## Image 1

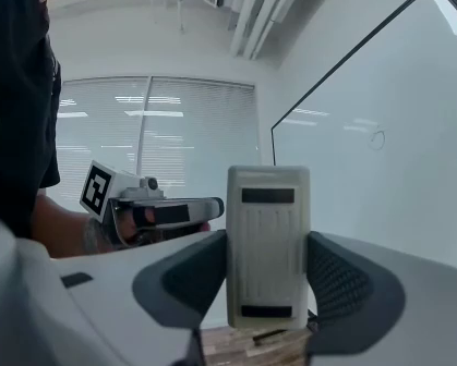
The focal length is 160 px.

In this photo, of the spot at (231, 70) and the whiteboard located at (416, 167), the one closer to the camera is the whiteboard located at (416, 167).
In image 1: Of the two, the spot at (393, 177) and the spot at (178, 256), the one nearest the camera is the spot at (178, 256).
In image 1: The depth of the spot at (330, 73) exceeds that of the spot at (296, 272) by four hundred six millimetres.
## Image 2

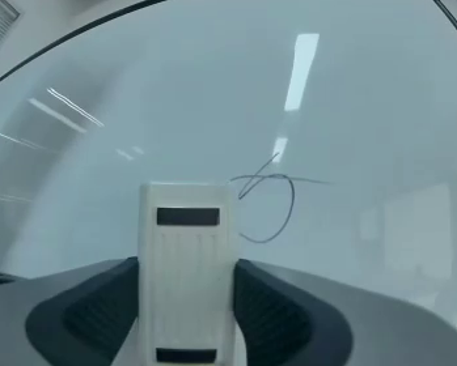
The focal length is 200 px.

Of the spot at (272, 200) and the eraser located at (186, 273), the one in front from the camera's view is the eraser located at (186, 273).
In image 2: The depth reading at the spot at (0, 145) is two hundred thirty-six millimetres.
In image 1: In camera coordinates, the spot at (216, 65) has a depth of one thousand five hundred forty-three millimetres.
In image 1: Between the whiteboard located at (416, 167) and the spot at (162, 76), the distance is two thousand eleven millimetres.
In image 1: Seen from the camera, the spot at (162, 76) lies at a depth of one thousand four hundred eighty-five millimetres.
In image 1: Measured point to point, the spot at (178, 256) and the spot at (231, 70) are one thousand nine hundred forty-six millimetres apart.
